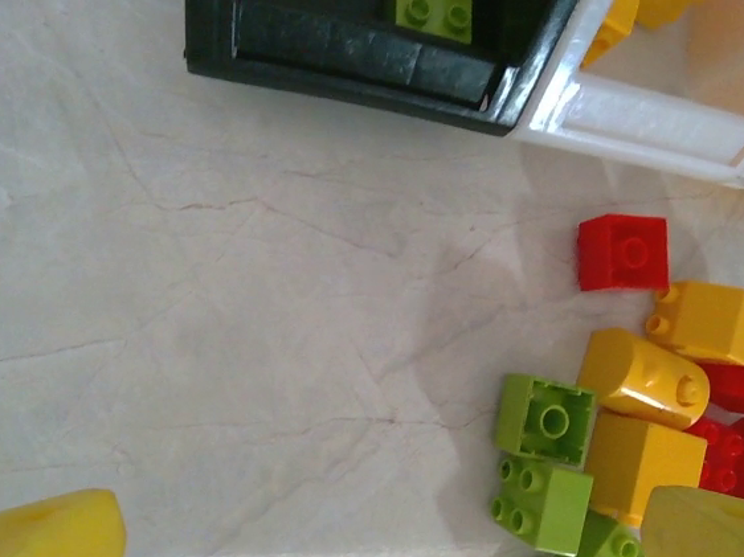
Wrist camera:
If you scatter-plot the objects' pixel coordinates on matplotlib's default y-up axes without inverting them, which of the green brick near column 542, row 502 or the lime green lego near column 546, row 416 is plotted higher? -> the green brick
Does moving the lime green lego near column 546, row 416 to the image centre require decreasing its x-coordinate? -> yes
